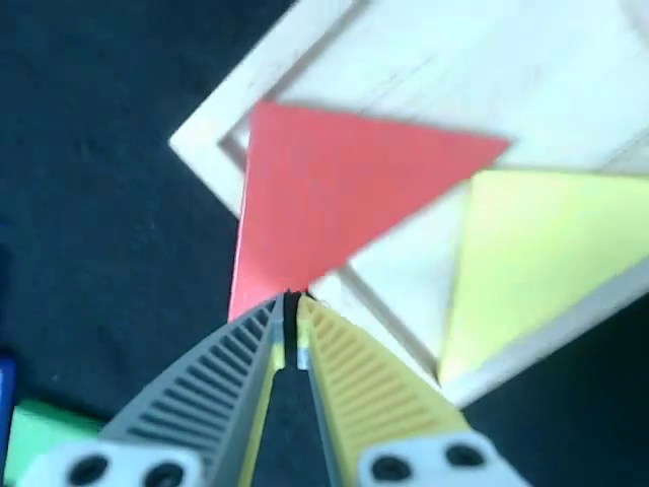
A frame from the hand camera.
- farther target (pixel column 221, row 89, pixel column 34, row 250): pixel column 34, row 250
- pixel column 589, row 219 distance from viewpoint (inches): 5.7
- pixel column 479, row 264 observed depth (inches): 6.1
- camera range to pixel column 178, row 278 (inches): 6.7
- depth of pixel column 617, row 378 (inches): 6.3
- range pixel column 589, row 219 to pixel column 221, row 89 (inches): 4.9
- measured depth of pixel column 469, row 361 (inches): 6.4
